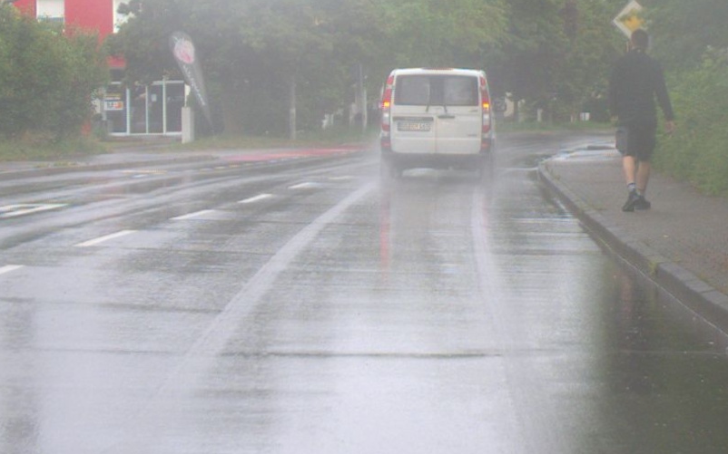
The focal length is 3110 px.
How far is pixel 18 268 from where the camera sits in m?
21.9

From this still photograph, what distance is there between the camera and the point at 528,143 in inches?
1955

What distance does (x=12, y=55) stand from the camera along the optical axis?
57.5 metres

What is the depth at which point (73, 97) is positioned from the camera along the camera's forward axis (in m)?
62.9

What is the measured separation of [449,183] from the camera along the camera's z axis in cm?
4994

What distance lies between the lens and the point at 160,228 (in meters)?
28.5

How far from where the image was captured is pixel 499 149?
49967 millimetres

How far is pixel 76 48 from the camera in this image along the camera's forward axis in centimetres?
6256
